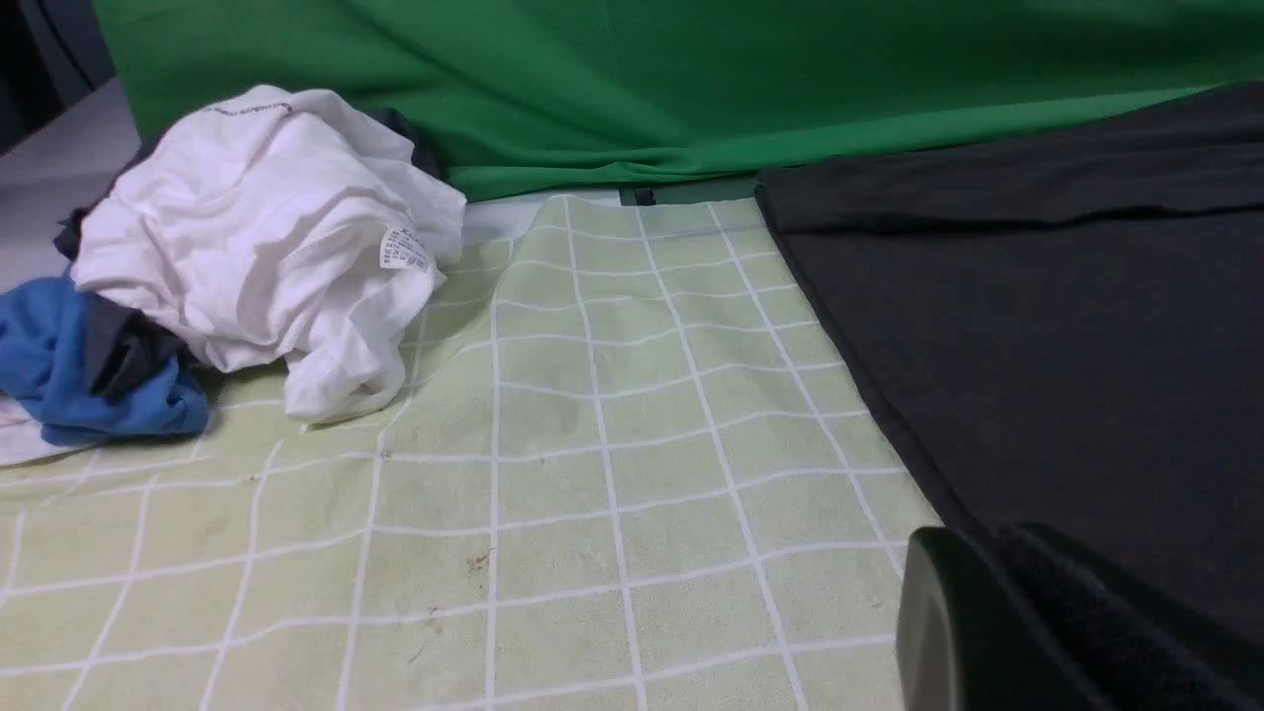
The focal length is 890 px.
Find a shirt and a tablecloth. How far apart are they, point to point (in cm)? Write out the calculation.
Shirt: pixel (1037, 325), depth ≈ 42.2 cm
Tablecloth: pixel (592, 445), depth ≈ 38.1 cm
Difference in the image plane ≈ 21.4 cm
Depth difference = 42.2 - 38.1 = 4.1 cm
Distance = √(difference in the image plane² + depth difference²) = √(21.4² + 4.1²) = 21.8 cm
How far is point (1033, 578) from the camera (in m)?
0.101
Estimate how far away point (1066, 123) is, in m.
0.629
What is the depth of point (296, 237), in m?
0.430
